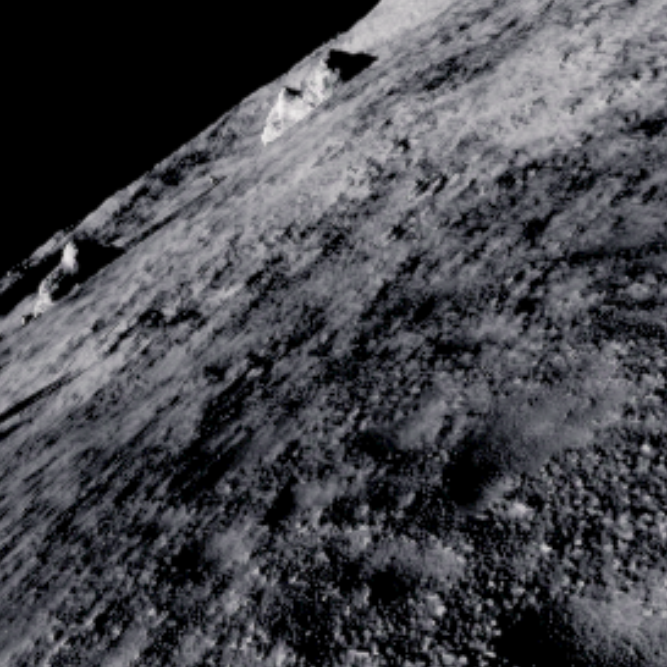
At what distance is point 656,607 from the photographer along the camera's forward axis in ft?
13.2

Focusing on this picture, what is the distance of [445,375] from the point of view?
29.1 feet

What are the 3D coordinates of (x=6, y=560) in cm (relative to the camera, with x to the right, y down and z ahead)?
(-470, 328, 1033)

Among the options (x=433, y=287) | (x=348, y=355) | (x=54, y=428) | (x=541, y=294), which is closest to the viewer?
(x=541, y=294)

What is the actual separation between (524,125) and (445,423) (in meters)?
16.4

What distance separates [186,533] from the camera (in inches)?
313

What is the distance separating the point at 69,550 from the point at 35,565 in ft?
1.90

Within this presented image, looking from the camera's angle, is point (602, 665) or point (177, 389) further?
point (177, 389)

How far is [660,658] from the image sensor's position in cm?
369

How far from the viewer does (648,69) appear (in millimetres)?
19647

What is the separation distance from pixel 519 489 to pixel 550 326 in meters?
3.37

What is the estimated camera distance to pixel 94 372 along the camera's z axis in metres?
27.8

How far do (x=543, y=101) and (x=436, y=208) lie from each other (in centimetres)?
611

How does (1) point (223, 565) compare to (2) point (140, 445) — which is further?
(2) point (140, 445)

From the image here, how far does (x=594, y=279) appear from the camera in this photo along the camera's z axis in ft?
31.0

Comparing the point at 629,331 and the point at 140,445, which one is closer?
the point at 629,331

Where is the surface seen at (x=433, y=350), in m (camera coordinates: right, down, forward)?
(1.14, 0.27, 9.98)

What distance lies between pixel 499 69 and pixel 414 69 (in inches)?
1149

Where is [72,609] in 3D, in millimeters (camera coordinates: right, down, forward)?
(-2675, 2840, 7426)

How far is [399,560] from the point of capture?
5.51m

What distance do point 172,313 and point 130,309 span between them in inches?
444

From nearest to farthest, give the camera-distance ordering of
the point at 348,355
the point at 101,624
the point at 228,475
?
the point at 101,624 < the point at 228,475 < the point at 348,355

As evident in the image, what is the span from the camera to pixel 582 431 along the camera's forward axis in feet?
20.2
